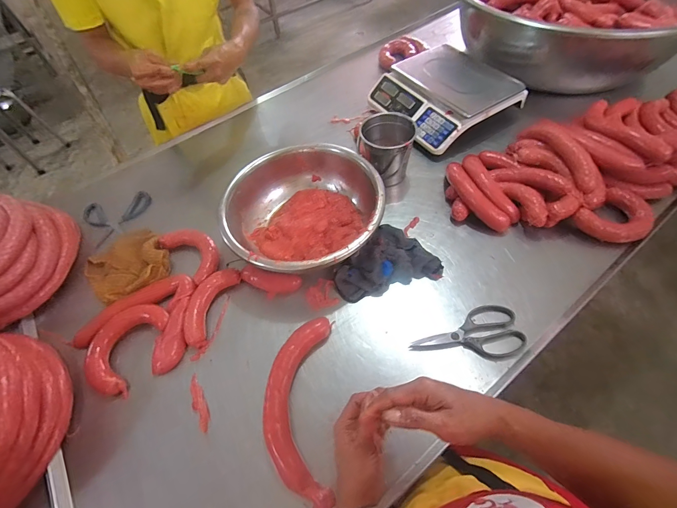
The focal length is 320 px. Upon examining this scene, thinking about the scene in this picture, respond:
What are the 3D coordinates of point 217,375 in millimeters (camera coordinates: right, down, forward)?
(-228, 229, 600)

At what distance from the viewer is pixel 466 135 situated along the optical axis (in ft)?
4.221

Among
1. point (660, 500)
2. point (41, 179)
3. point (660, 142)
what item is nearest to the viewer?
point (660, 500)

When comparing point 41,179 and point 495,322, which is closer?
point 495,322

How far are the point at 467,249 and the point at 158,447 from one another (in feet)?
2.312

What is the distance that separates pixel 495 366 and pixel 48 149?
286.8 centimetres

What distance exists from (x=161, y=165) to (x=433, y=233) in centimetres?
84.1

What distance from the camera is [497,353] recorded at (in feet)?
1.888

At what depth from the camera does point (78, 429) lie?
22.28 inches

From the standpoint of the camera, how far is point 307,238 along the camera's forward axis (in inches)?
28.19

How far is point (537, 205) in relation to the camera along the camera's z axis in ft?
2.250

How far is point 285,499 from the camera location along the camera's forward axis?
1.609 ft

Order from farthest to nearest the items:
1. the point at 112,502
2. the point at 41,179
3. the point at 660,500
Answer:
the point at 41,179, the point at 112,502, the point at 660,500

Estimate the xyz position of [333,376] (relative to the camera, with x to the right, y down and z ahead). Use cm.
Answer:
(-0.8, 22.6, 58.4)

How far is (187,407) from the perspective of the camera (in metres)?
0.577

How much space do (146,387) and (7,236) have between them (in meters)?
0.434

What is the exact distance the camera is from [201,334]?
63.3cm

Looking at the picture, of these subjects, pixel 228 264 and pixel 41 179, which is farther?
pixel 41 179

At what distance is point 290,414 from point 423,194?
58.3 centimetres

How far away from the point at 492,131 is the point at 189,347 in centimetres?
127.9

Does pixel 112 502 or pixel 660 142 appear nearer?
pixel 112 502

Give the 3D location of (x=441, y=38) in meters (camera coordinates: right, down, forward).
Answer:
(0.392, -0.820, 1.213)

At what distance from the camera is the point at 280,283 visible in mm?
678
